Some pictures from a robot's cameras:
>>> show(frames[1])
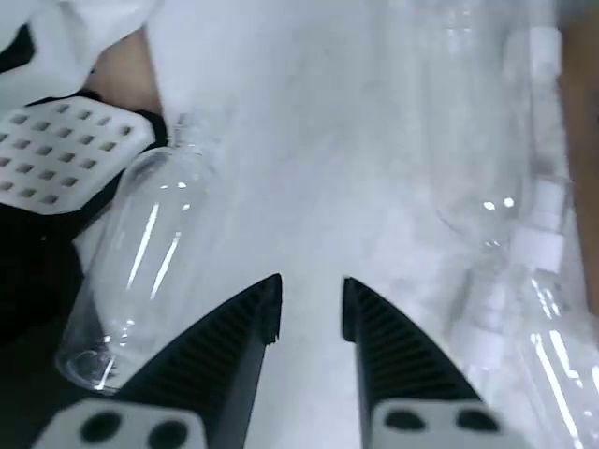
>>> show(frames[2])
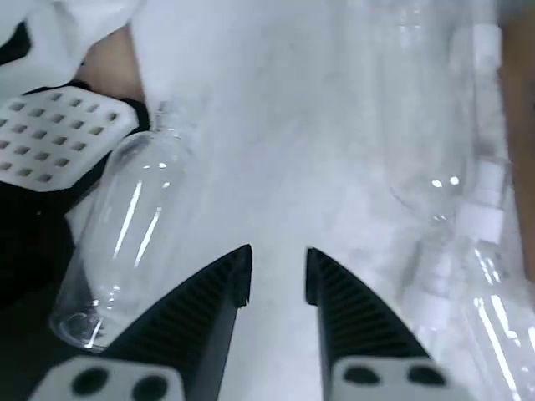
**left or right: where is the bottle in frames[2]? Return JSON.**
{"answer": "left"}

